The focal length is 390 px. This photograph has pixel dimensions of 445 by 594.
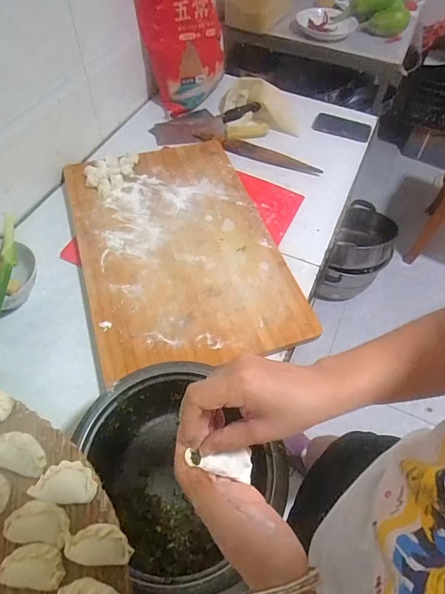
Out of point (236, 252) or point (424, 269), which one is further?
point (424, 269)

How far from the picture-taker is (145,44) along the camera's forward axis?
1.018 m

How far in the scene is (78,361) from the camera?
0.657 m

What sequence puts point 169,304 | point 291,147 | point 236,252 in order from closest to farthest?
point 169,304 → point 236,252 → point 291,147

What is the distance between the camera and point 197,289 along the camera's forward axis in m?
0.721

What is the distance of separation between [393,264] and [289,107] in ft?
3.044

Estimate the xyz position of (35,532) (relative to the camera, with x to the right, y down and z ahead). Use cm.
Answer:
(-16.7, 21.1, 35.3)

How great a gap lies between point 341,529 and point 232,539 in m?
0.190

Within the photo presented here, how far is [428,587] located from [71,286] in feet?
2.205

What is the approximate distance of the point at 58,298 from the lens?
2.362ft

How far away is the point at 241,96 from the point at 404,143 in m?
1.490

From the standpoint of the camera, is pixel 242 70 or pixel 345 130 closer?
pixel 345 130

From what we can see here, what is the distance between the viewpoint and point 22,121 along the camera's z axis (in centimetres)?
79.6

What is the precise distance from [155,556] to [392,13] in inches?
66.92

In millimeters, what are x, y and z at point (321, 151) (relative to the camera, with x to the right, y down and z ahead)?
(258, -379, 1024)

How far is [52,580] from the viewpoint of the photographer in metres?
0.332

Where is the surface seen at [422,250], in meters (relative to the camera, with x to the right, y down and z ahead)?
(0.849, -0.197, 1.667)

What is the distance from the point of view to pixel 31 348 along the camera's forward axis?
0.682 m

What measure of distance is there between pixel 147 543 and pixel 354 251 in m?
1.149

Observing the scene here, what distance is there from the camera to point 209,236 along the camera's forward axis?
80.5cm

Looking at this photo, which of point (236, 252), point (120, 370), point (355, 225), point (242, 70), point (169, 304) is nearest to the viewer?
point (120, 370)

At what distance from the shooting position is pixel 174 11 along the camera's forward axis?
972 mm

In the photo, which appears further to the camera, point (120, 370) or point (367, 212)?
point (367, 212)
